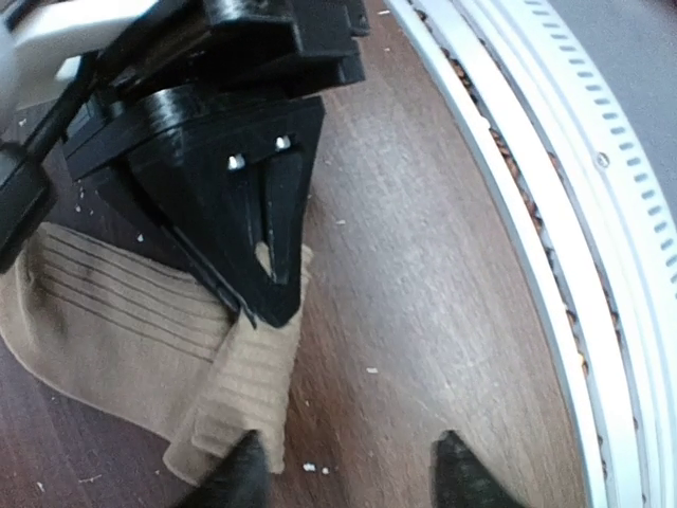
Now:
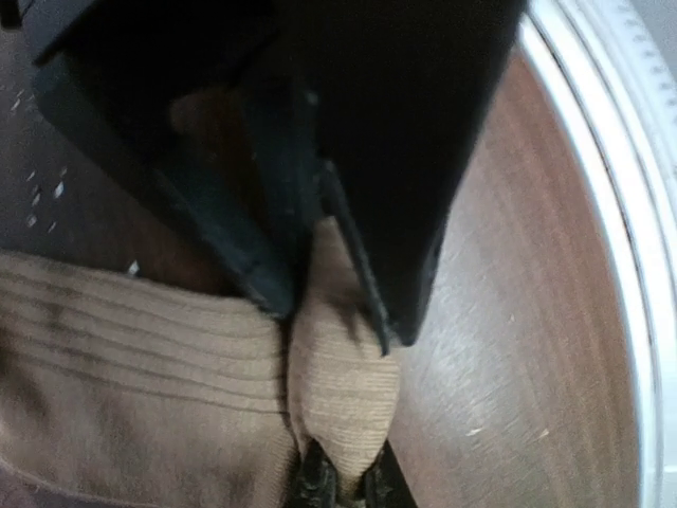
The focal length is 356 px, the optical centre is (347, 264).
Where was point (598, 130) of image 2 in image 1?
[502, 132]
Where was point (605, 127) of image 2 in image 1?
[511, 129]
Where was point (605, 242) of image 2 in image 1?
[505, 224]
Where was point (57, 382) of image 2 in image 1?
[82, 315]
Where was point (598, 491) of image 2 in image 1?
[524, 461]
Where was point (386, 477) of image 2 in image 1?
on the gripper
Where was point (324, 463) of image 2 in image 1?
on the gripper
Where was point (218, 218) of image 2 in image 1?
moved
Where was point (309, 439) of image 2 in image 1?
on the gripper
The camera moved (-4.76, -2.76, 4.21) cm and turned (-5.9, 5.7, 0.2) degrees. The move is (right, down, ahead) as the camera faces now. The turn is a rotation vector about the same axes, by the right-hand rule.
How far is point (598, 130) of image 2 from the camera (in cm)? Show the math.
Match in image 1: (502, 132)
Lens distortion: too large to triangulate
Depth by eye ≈ 12.5 cm
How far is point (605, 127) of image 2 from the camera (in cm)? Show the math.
Match in image 1: (511, 129)
Lens distortion: too large to triangulate
Depth by eye ≈ 12.6 cm
